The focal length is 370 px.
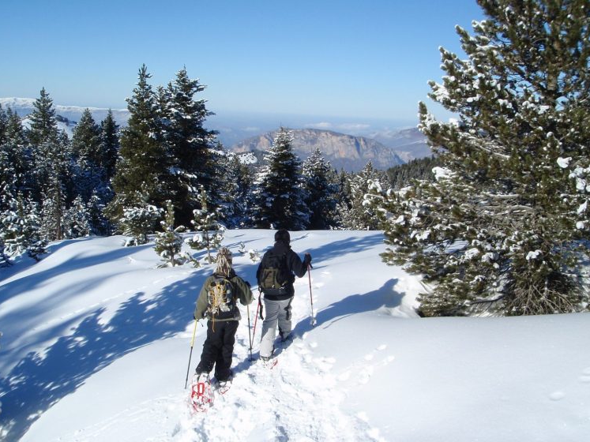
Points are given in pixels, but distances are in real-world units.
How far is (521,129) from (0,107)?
79866mm

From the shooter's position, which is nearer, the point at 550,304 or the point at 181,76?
the point at 550,304

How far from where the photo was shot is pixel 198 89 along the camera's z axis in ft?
89.8

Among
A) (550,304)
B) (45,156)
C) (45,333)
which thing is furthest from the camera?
(45,156)

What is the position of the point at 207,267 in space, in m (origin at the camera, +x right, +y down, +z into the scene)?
(-2.94, 1.57, 12.43)

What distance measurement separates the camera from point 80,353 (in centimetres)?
823

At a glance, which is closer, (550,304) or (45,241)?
(550,304)

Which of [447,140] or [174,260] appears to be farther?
[174,260]

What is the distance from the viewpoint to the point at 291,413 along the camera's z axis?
195 inches

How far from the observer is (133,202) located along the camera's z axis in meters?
24.6

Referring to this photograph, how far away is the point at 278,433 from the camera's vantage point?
179 inches

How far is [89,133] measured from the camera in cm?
5885

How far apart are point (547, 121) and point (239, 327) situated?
6970 millimetres

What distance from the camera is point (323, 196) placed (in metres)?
39.6

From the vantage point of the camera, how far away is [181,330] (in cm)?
856

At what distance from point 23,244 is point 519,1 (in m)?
22.1

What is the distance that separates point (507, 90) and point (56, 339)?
11300mm

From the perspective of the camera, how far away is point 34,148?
54695 mm

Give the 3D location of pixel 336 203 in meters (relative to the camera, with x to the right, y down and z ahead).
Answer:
(6.00, -2.59, 54.41)

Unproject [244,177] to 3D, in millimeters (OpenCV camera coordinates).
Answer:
(-6869, -5836, 50401)

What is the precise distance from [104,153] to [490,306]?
2467 inches

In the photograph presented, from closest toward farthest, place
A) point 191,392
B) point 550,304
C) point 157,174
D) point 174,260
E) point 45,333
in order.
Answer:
point 191,392
point 550,304
point 45,333
point 174,260
point 157,174

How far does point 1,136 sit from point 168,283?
6132cm
